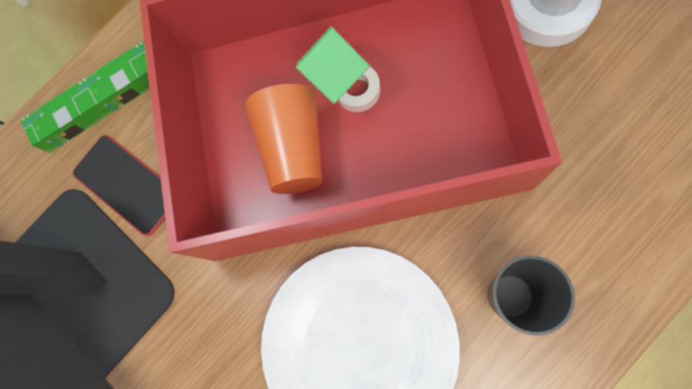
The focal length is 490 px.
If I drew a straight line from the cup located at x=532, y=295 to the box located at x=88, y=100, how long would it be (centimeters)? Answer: 60.9 cm.
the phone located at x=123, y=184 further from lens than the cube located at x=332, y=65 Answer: Yes.
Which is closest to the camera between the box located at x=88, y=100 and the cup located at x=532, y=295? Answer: The cup.
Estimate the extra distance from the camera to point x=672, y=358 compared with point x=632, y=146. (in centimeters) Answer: 66.5 cm.
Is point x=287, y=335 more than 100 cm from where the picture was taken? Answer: No.
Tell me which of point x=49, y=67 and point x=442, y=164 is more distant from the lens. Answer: Point x=49, y=67.
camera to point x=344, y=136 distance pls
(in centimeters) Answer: 63.2 cm.
